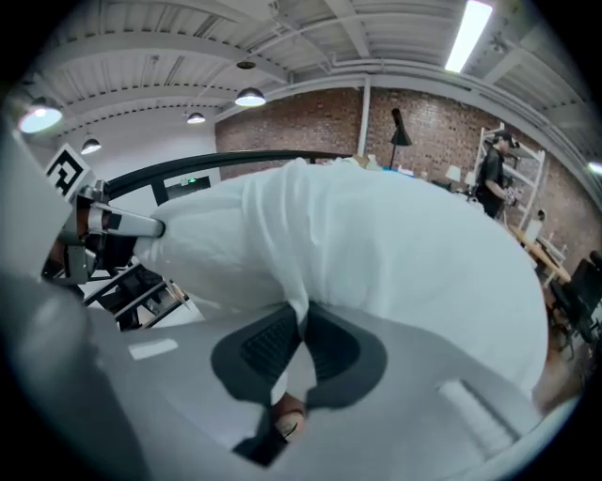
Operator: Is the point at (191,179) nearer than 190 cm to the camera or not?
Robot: nope
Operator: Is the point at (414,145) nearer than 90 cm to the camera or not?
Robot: nope
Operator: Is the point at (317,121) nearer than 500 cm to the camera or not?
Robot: yep
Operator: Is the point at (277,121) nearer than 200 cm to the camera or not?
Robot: nope
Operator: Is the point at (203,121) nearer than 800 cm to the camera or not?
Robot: yep
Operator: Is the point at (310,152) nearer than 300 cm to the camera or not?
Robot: yep
